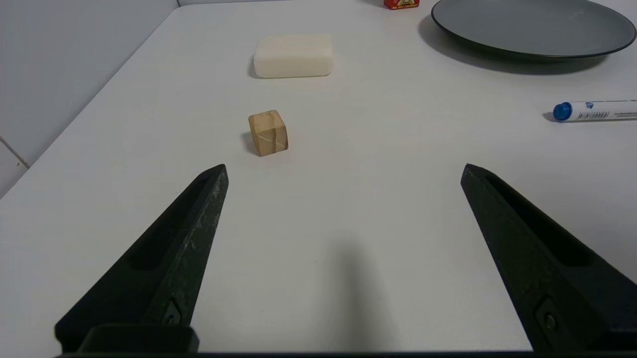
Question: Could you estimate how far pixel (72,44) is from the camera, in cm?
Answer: 32.3

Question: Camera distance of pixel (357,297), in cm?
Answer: 18.1

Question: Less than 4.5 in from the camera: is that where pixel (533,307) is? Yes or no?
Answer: Yes

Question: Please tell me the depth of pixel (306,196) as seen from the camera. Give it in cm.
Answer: 23.5

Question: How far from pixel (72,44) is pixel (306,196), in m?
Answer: 0.296

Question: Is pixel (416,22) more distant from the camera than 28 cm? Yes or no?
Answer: Yes

